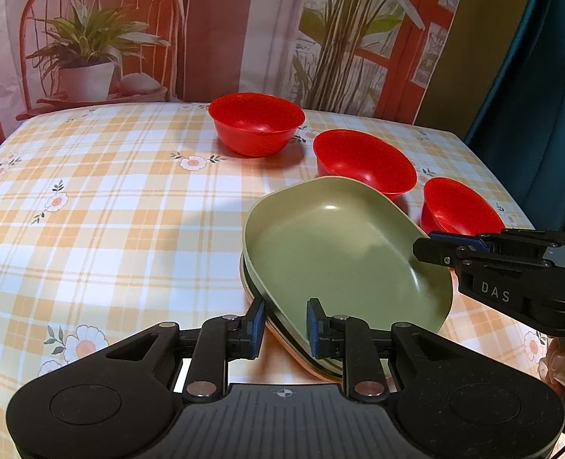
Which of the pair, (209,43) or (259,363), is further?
(209,43)

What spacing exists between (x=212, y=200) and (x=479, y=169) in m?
0.469

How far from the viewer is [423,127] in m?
0.550

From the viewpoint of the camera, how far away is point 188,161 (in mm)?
298

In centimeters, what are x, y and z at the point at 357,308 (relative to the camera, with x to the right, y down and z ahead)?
(4.9, 5.2, 18.0)

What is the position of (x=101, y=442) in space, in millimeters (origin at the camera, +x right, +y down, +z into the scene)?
(-35, 40, 34)

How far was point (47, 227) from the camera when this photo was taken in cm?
20.6

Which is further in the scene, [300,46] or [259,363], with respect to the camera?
[300,46]

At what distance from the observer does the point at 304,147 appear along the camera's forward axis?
1.155ft

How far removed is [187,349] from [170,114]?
0.379 meters

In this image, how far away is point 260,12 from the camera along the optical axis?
37.3cm

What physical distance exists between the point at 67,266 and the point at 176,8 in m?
0.431

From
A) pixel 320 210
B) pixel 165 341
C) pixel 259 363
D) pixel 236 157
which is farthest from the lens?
pixel 236 157

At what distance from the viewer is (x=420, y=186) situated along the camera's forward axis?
0.338 metres

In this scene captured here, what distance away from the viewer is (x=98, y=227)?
0.218 metres

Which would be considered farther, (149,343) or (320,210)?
(320,210)

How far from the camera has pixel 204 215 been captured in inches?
9.75

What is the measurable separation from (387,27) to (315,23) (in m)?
0.131

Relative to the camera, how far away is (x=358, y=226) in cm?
22.1

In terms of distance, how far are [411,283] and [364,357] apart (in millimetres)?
145

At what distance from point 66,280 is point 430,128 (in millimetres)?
690

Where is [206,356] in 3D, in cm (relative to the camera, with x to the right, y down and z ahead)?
(-2.1, 3.5, 7.2)

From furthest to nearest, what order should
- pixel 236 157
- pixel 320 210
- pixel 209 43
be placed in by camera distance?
pixel 209 43
pixel 236 157
pixel 320 210
